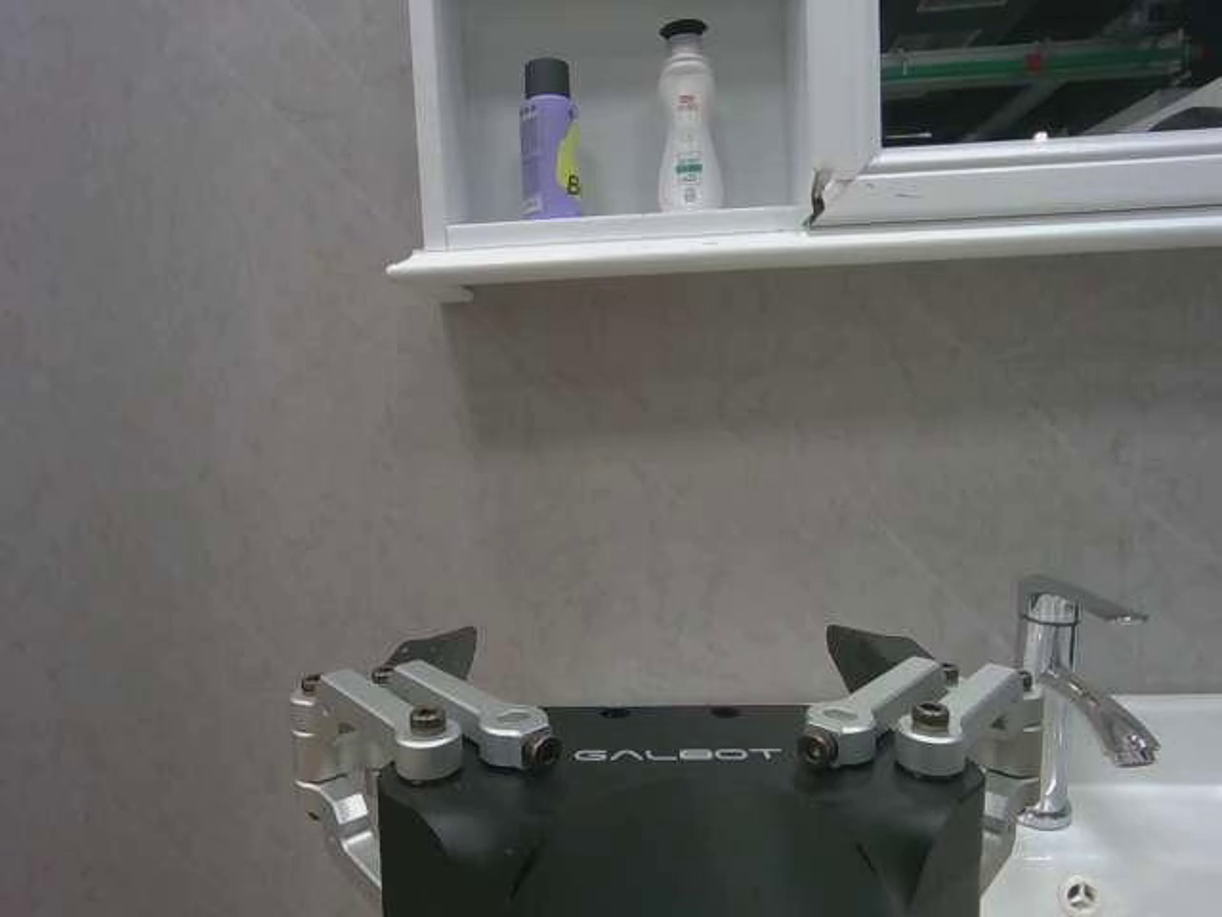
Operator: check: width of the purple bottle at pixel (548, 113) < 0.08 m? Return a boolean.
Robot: true
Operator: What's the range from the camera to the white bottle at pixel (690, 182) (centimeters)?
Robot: about 56.2 cm
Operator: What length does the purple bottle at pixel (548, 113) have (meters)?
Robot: about 0.119 m
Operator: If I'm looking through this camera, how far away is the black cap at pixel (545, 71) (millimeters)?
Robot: about 553 mm
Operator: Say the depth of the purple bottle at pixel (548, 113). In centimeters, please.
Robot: about 55.3 cm
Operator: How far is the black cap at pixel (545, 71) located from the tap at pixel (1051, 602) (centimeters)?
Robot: about 54.4 cm
